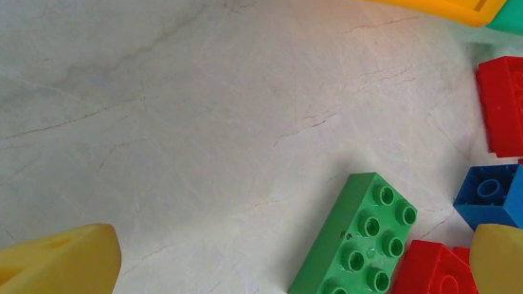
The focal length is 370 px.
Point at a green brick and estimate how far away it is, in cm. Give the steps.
Location: (345, 276)
Edge pixels: (321, 229), (394, 269)
Size in pixels = √((394 − 321)² + (269 − 229)²) = 83 px
Real size ≈ 3.6 cm
Depth = focal length × real size ÷ size in pixels = 370 × 3.6 ÷ 83 = 16.0 cm
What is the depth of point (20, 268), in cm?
6.9
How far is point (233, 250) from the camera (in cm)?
15.1
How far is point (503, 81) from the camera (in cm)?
23.5
